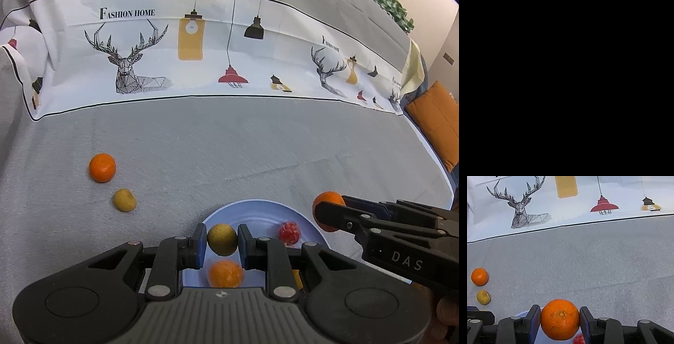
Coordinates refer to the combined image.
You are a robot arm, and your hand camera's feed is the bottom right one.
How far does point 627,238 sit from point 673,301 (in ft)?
0.616

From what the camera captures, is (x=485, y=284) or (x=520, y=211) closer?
(x=485, y=284)

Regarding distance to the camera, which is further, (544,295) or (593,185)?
(593,185)

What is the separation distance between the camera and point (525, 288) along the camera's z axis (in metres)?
0.353

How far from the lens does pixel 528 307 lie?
1.043 feet

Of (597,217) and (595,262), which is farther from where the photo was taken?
(597,217)

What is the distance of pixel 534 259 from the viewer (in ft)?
1.347

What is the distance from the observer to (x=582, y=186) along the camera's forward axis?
1.773 ft

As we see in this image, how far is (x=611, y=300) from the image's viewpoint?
300 millimetres

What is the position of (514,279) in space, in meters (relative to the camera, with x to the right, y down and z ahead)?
(-0.118, 0.040, 0.374)

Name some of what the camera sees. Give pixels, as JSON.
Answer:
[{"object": "white printed band", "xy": [587, 182]}]

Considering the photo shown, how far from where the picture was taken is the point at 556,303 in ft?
0.457

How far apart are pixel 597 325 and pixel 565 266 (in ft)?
0.916

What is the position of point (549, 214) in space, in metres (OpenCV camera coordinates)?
(-0.062, -0.134, 0.539)

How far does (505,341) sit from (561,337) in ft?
0.210

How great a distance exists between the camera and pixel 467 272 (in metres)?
0.412

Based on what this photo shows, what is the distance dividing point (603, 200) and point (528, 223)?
9.05 inches

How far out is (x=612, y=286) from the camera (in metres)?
0.322
